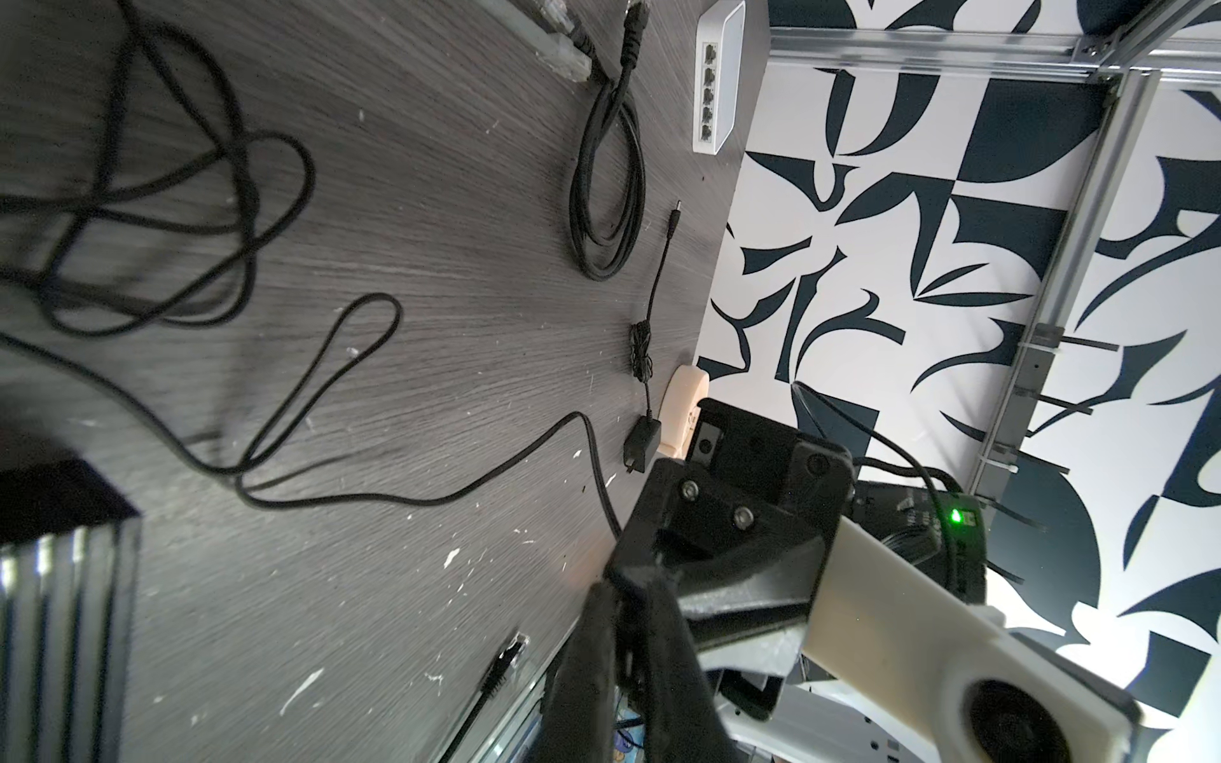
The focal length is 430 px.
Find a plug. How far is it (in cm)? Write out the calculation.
Position in the image: (641, 440)
Endpoints: (627, 469), (655, 418)
Span in pixels = √((655 − 627)² + (469 − 418)²) = 58 px
Real span ≈ 6.2 cm
Distance = focal length × real span / span in pixels = 430 × 6.2 / 58 = 46.0 cm
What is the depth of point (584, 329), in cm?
30.8
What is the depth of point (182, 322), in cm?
10.4
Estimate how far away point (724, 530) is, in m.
0.148
